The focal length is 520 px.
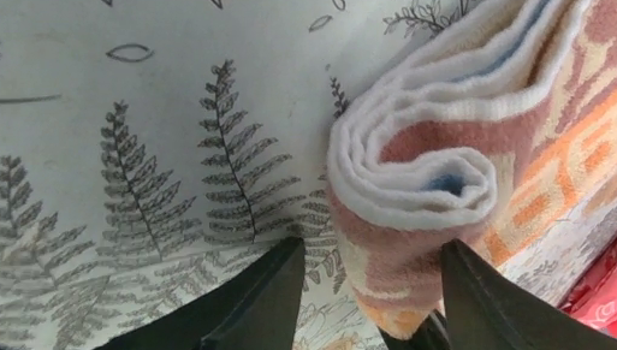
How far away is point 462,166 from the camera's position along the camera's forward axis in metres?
0.125

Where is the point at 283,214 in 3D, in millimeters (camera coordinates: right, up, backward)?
(-6, -10, -139)

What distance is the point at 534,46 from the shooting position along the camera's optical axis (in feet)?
0.413

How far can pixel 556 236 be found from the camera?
0.355 meters

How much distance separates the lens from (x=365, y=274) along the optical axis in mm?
146

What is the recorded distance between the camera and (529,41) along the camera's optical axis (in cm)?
12.5

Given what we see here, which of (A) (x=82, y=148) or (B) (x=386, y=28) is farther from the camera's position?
(B) (x=386, y=28)

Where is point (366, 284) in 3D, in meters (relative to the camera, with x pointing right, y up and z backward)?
(0.017, -0.032, -0.152)

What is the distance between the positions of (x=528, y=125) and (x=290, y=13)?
0.257ft

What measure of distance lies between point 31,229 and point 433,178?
84 mm

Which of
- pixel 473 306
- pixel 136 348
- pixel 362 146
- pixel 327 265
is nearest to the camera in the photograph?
pixel 136 348

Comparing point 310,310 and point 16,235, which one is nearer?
point 16,235

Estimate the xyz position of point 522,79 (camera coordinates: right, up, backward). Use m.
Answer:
(0.056, 0.025, -0.130)

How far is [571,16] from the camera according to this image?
0.415 ft

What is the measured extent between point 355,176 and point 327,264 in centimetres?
5.9

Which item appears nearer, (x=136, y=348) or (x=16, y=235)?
(x=136, y=348)

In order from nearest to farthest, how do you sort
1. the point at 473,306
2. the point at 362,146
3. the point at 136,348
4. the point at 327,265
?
the point at 136,348
the point at 473,306
the point at 362,146
the point at 327,265

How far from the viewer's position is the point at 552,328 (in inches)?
3.02

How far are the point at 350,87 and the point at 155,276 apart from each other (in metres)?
0.063

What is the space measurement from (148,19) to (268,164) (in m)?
0.047

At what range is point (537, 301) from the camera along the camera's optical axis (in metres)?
0.091

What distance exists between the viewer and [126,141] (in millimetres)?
96
